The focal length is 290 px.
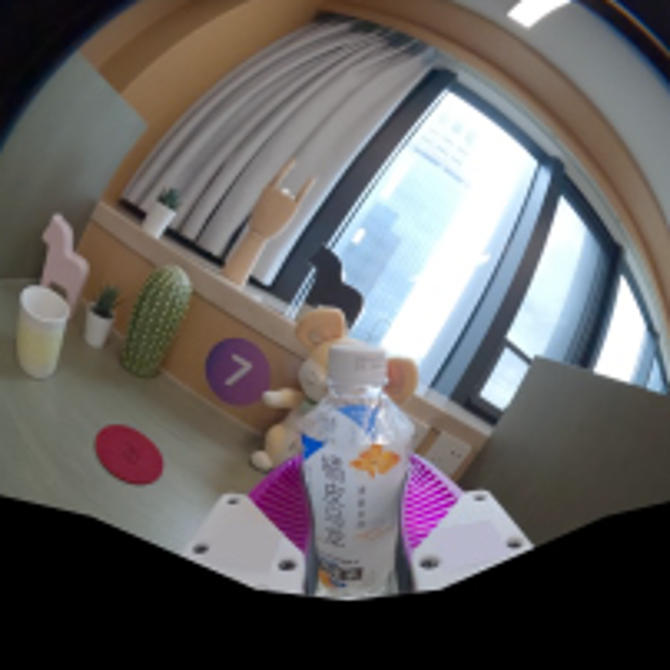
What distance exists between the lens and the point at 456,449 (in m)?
0.507

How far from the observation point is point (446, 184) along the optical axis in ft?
3.539

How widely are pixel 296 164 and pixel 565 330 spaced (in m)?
1.488

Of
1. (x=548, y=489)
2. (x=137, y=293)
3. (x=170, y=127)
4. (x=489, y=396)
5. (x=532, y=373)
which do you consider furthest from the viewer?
(x=489, y=396)

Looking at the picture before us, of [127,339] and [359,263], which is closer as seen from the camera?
[127,339]

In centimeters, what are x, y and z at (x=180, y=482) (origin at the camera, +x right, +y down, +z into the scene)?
(-17.7, 16.5, 26.1)

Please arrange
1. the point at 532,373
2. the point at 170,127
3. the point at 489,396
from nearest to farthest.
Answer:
the point at 532,373, the point at 170,127, the point at 489,396

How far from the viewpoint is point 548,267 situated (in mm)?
1107

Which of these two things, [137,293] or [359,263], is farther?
[359,263]

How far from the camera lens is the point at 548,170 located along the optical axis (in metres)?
1.008

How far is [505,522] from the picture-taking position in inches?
2.69

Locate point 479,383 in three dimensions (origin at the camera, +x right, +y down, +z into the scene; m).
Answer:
(0.585, 0.196, 1.068)

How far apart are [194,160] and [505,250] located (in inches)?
51.94

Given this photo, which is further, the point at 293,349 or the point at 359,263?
the point at 359,263

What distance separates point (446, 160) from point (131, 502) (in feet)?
4.781

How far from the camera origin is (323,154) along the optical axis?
76.3cm

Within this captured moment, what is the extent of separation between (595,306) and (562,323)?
0.311 meters

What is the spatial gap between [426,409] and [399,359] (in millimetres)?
146

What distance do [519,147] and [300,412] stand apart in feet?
5.567

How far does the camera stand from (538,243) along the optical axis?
1023mm

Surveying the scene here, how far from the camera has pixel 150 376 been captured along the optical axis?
41.2 cm

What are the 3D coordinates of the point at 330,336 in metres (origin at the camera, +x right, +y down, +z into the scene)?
(-0.007, 0.002, 0.423)

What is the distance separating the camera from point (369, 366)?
0.390 feet
